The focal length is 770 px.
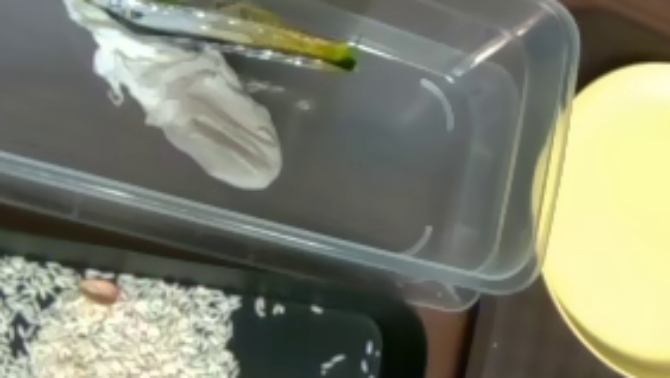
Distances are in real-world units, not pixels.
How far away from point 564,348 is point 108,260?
241 mm

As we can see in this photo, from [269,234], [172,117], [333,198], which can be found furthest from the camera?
[333,198]

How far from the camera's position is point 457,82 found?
0.419 meters

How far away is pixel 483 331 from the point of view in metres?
0.403

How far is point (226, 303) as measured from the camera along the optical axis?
378 millimetres

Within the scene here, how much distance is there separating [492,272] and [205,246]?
0.140m

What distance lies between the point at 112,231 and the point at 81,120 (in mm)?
55

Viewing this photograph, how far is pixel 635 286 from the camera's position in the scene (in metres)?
0.428

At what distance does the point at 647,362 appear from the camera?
42.0 cm

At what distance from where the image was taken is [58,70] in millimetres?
377

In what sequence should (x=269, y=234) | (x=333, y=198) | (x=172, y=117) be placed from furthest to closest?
(x=333, y=198) → (x=172, y=117) → (x=269, y=234)

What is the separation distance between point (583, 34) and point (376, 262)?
0.758ft

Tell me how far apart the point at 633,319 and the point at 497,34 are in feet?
0.599

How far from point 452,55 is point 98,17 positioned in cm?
17.6

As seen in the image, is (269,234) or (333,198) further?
(333,198)

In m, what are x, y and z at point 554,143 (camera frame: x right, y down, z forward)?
(0.093, -0.019, 0.318)

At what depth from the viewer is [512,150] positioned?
355 millimetres

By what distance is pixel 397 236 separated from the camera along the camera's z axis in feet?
1.309

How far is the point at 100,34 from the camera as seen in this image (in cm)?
35.8

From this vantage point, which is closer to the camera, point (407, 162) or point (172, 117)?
point (172, 117)

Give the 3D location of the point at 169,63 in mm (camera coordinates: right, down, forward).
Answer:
(-75, -58, 360)

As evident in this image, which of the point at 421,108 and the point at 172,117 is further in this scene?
the point at 421,108

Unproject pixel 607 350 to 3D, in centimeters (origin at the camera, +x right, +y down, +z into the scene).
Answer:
(15.0, 8.9, 41.3)
